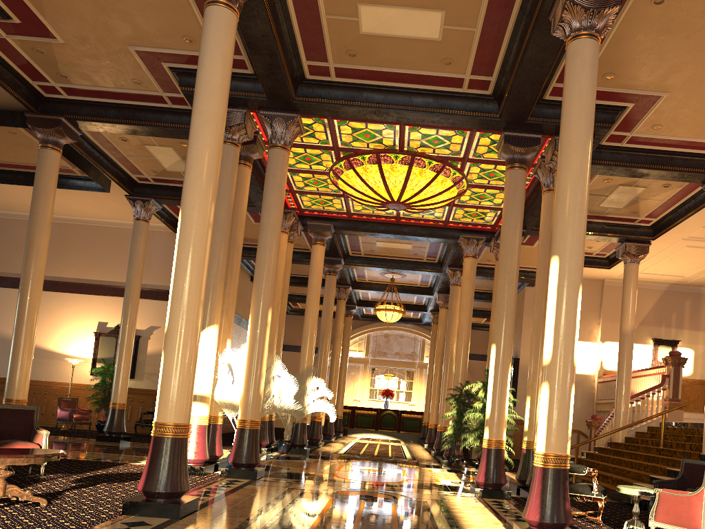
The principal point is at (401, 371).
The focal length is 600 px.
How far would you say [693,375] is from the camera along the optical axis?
20.2 meters

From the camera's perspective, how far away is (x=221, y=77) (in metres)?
6.32

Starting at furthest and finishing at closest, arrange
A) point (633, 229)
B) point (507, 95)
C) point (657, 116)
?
1. point (633, 229)
2. point (657, 116)
3. point (507, 95)

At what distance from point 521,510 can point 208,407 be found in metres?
5.11

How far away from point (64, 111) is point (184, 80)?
288 centimetres

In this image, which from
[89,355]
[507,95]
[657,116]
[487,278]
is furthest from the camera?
[487,278]

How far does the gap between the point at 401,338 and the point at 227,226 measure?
72.3 feet

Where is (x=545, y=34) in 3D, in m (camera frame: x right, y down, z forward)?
(1.71, -4.07, 7.25)

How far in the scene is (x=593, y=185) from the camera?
12367 millimetres

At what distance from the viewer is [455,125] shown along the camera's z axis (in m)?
9.65

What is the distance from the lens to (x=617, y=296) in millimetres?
20371

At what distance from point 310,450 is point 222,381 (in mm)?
7039

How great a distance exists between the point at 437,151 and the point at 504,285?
3379mm

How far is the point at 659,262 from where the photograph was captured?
17.8m

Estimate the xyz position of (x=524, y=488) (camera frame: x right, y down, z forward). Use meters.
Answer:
(2.15, 1.98, 10.14)

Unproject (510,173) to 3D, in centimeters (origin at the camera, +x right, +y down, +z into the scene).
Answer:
(177, -324, 982)

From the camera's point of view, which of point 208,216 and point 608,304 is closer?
point 208,216

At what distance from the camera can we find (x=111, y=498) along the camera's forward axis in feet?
22.1

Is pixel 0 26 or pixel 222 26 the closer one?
pixel 222 26

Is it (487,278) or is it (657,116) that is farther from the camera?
(487,278)

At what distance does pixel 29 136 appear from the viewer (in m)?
12.1

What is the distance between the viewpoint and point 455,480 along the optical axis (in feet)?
38.2

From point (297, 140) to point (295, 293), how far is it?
52.0 ft
